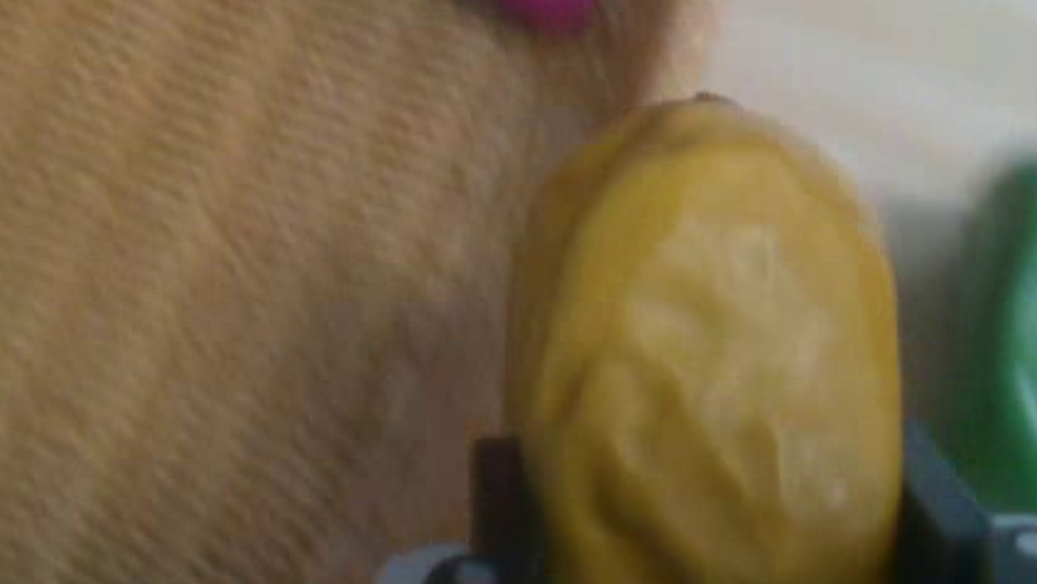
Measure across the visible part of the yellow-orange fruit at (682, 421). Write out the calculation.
Physical span ≈ 4.2 cm
Endpoints: (511, 427), (901, 414)
Apparent span = sqrt((901 - 511)^2 + (427 - 414)^2) = 390 px
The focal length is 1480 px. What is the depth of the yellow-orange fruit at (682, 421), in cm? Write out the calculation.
Depth = focal length * physical span / apparent span = 1480 * 4.2 / 390 = 15.9 cm
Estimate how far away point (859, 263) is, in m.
0.165
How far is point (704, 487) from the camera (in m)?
0.152
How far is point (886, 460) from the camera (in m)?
0.158
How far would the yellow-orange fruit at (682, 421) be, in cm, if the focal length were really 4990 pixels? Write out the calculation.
Depth = focal length * physical span / apparent span = 4990 * 4.2 / 390 = 53.7 cm
